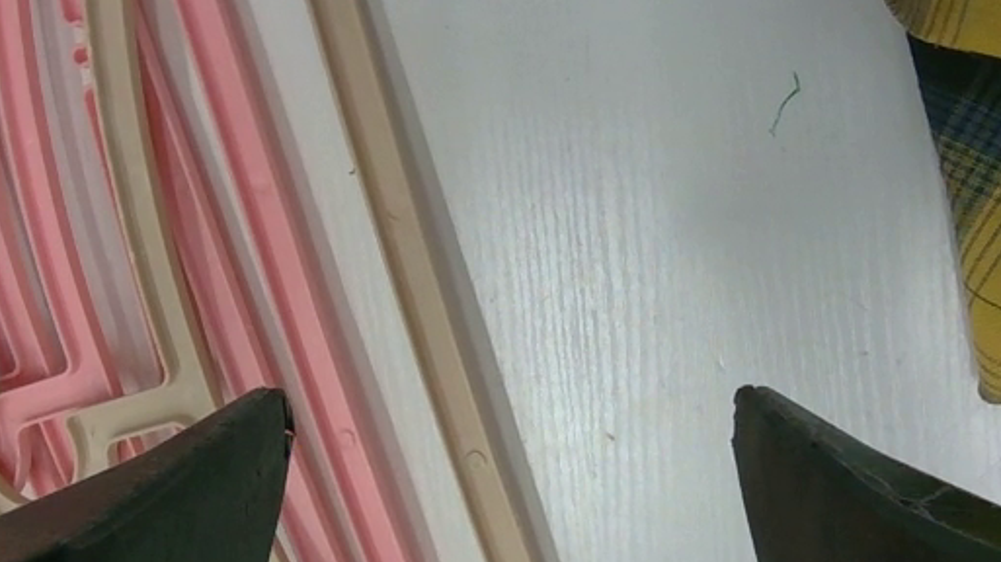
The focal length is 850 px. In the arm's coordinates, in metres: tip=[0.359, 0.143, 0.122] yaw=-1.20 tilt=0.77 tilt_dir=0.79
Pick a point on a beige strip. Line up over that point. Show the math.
Beige strip: at (467, 406)
Going straight down, the gripper lands at: (651, 294)
Offset right in the image: about -0.061 m
Offset up in the image: about -0.042 m
Image right, in the arm's axes = (cos(yaw), sin(yaw)) = (cos(-1.20), sin(-1.20)) = (0.362, -0.932)
Image up, in the arm's axes = (-sin(yaw), cos(yaw)) = (0.932, 0.362)
Move = offset right * image right + offset up * image up = -0.061 * (0.362, -0.932) + (-0.042) * (0.932, 0.362) = (-0.061, 0.042) m
New position = tip + move = (0.359, 0.143) + (-0.061, 0.042) = (0.298, 0.185) m
Distance to move = sqrt((-0.061)^2 + 0.042^2) = 0.074 m
Lined up before the move (within 0.02 m)? 0.074 >= 0.02, so no
